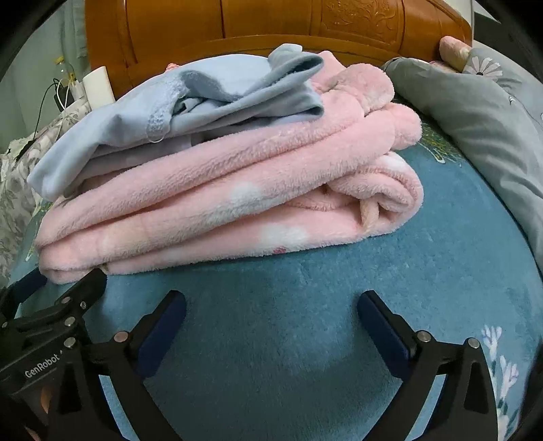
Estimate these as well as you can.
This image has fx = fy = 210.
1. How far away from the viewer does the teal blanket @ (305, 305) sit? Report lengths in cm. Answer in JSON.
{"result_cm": 9.4}
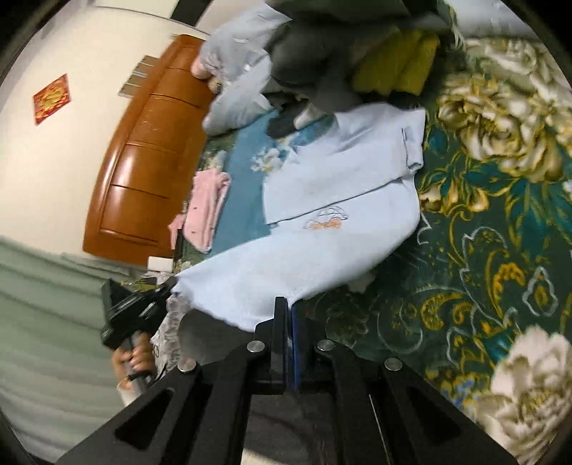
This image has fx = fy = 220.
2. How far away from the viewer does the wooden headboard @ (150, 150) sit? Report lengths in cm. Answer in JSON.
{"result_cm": 103.1}
